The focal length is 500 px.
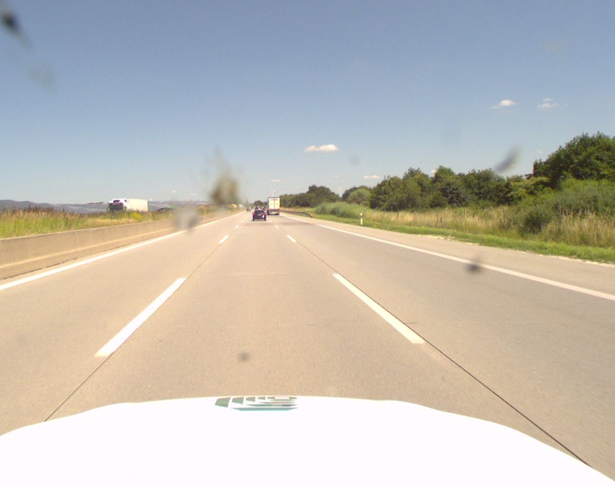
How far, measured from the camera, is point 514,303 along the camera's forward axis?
8.24 meters

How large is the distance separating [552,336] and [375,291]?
3456mm

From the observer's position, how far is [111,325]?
6.55 metres

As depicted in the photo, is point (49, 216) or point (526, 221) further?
point (526, 221)

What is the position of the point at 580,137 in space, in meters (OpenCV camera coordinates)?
(33.47, -13.28, 66.44)

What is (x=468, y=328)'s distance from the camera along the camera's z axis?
6.62 m

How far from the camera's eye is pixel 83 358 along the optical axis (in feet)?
16.7

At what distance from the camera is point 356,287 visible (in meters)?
9.81

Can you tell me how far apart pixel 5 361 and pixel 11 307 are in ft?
10.8

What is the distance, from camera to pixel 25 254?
12221mm

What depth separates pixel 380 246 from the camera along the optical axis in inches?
771

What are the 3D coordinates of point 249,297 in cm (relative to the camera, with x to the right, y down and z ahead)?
(-104, 91, 858)

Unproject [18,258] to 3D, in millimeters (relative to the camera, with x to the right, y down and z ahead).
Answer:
(-7303, 387, 11907)

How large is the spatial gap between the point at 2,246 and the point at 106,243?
25.8 feet

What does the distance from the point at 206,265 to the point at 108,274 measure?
9.19 feet

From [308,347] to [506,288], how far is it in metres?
5.69

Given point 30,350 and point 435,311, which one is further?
point 435,311

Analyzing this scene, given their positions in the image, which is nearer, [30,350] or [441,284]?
[30,350]

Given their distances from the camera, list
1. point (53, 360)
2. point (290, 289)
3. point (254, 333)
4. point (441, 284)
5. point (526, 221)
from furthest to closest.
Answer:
point (526, 221) > point (441, 284) > point (290, 289) > point (254, 333) > point (53, 360)

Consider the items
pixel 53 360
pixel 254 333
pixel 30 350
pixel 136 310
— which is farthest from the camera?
pixel 136 310

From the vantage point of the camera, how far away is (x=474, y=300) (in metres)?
8.58

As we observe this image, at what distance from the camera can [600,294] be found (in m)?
9.15

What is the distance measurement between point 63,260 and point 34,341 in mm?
9803
